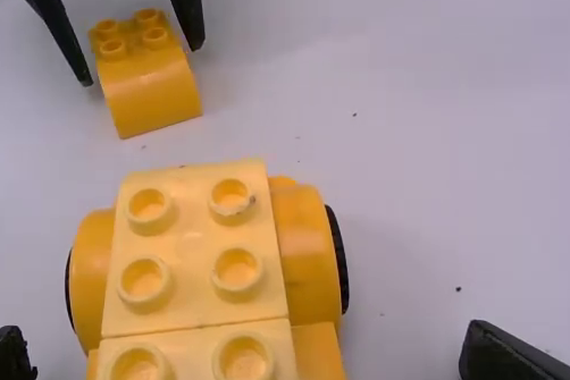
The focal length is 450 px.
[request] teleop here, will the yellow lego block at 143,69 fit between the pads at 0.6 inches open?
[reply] No
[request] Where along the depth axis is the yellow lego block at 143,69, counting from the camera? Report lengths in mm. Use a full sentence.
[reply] The camera is separated from the yellow lego block at 143,69 by 160 millimeters.
